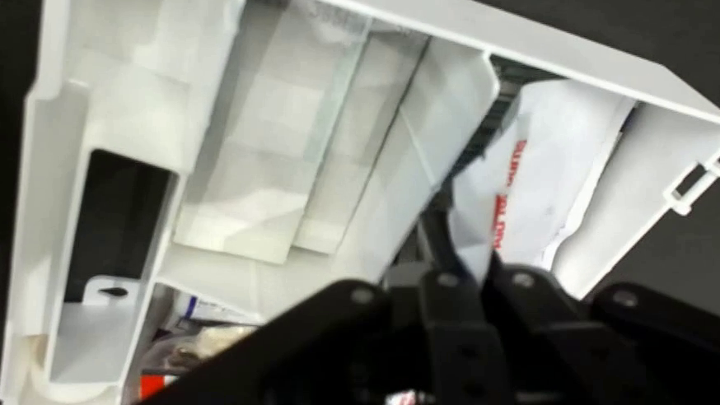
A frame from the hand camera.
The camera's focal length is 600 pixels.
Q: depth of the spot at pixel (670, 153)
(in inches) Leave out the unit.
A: 8.0
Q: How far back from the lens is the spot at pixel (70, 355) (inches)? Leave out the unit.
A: 9.0
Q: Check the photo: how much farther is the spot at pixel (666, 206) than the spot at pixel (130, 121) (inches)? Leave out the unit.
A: 1.7
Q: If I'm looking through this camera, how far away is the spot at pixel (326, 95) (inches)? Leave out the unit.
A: 7.6
